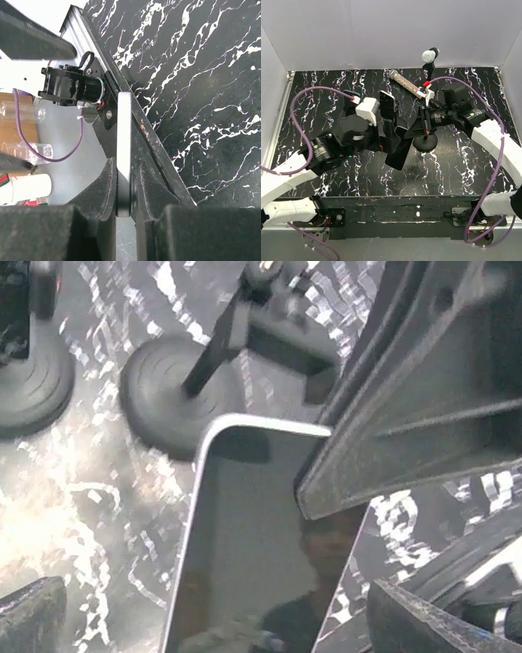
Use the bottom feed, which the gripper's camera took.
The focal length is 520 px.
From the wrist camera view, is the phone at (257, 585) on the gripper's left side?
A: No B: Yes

A

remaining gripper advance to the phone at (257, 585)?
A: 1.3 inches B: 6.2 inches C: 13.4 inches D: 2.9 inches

A

